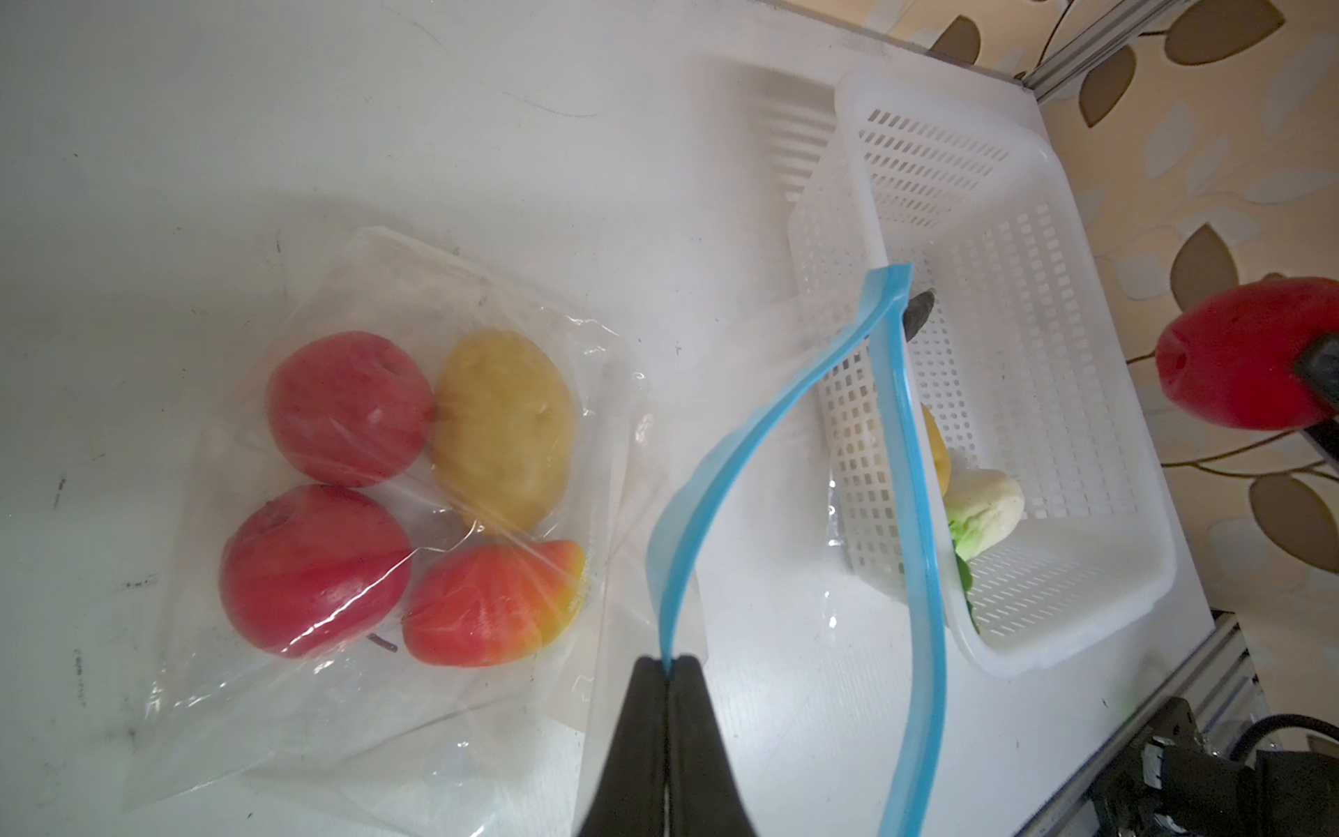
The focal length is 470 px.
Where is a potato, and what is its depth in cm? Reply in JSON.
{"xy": [503, 427], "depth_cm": 21.7}
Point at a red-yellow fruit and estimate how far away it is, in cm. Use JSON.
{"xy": [494, 606], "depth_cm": 20.2}
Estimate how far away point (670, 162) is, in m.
0.352
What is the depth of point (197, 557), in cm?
19.8
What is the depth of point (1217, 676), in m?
0.542
